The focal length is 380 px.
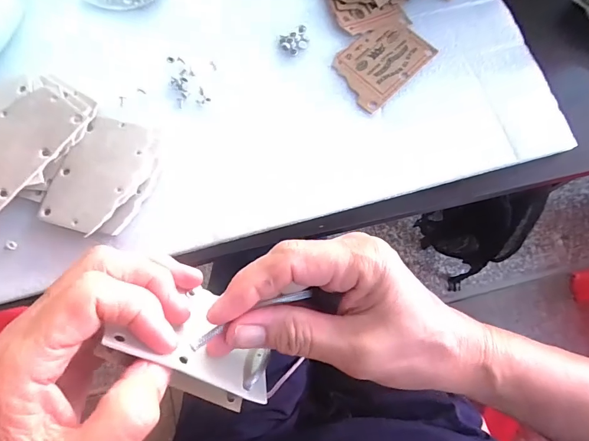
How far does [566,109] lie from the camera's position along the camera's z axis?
0.316 m

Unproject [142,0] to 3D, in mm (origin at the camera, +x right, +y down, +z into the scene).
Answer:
(-125, -180, 310)

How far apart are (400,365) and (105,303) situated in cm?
13.3

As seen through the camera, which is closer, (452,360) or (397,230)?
(452,360)

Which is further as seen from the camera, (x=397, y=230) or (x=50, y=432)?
(x=397, y=230)

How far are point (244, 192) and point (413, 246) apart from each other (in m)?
0.833

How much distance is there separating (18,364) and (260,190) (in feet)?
0.586

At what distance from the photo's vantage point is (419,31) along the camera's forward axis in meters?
0.305

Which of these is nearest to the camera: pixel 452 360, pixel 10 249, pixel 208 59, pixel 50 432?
pixel 50 432

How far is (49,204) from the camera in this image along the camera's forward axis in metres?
0.258

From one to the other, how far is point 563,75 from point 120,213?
1.242 ft

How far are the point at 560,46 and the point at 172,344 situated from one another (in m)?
0.389

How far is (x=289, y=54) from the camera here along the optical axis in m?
0.302

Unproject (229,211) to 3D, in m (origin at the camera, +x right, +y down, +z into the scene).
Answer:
(-0.048, -0.007, 0.279)

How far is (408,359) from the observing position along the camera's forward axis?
17.8cm

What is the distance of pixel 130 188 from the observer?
0.850 ft

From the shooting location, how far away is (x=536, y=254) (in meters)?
1.057

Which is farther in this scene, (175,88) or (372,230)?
(372,230)

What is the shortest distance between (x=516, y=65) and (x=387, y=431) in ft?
1.081

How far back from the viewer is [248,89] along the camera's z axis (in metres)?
0.295

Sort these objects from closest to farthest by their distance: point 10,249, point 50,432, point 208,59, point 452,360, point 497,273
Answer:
point 50,432
point 452,360
point 10,249
point 208,59
point 497,273

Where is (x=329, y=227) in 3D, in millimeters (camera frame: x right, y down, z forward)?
(25, 5, 272)

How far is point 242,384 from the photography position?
19.0 centimetres
